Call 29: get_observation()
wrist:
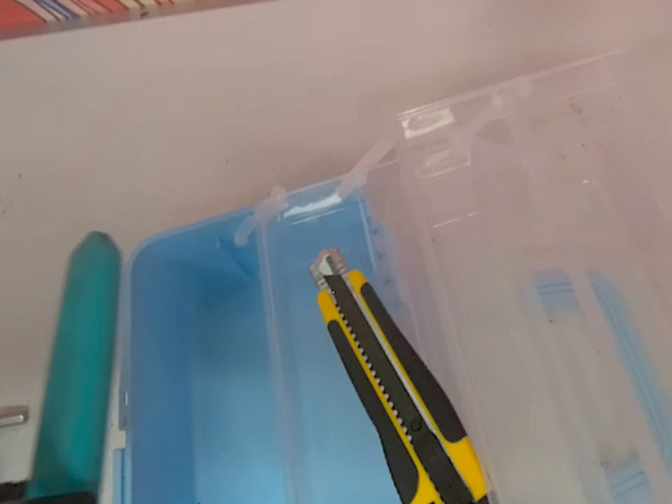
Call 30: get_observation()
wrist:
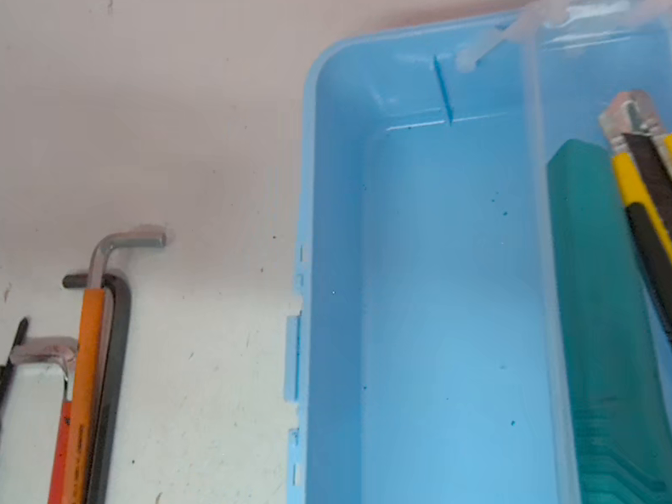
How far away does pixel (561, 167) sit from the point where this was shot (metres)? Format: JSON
{"answer_m": 0.195}
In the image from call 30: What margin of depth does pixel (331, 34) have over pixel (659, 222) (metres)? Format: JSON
{"answer_m": 0.168}
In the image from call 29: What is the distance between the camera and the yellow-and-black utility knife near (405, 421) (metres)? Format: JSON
{"answer_m": 0.263}
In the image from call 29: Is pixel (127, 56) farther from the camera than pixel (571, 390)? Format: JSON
{"answer": true}
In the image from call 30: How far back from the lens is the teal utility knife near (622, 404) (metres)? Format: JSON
{"answer_m": 0.168}
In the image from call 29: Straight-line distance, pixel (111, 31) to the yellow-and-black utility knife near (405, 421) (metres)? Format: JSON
{"answer_m": 0.495}
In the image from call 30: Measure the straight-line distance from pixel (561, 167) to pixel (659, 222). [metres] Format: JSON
{"answer_m": 0.036}
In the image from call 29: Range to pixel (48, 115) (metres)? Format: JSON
{"answer_m": 0.555}
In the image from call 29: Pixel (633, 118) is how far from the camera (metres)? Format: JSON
{"answer_m": 0.398}
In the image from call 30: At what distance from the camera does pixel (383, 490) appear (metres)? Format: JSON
{"answer_m": 0.273}
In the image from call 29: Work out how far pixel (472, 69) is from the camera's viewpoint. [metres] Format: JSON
{"answer_m": 0.453}
